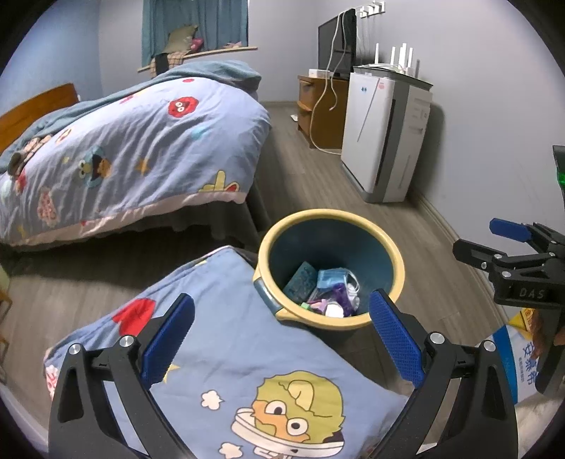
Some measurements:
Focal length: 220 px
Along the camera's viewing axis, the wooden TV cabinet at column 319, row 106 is 46.6 in out.
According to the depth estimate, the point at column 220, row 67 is 20.8 in from the camera.
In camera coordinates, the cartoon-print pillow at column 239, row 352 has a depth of 10.6 in.
